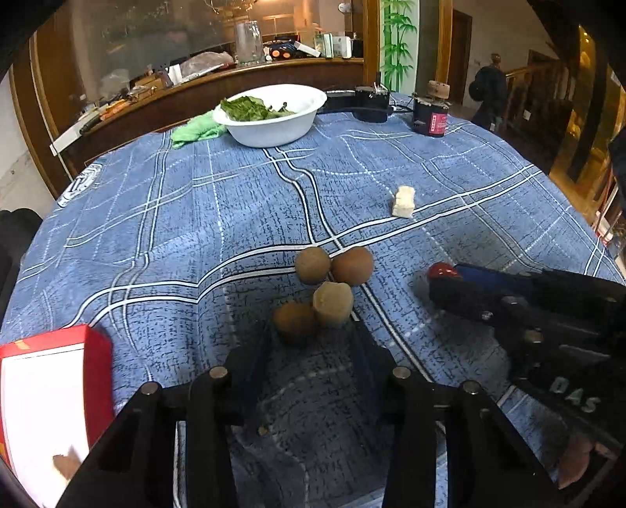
Between point (134, 129) and point (450, 306), the one more in the foreground is point (450, 306).
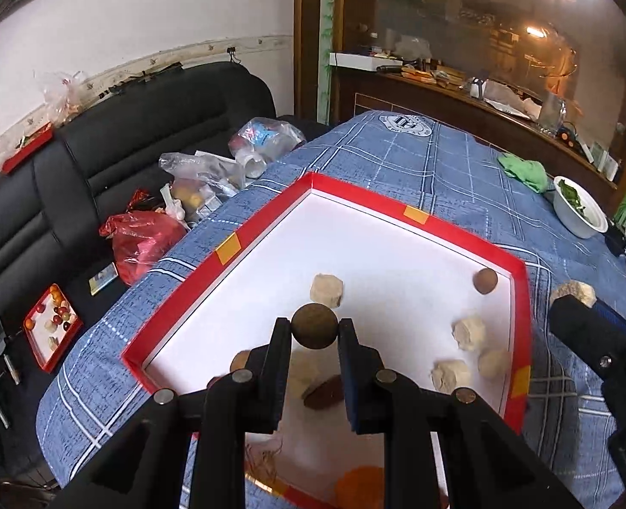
Between point (217, 350) and point (283, 435), the one more in the foreground is point (283, 435).
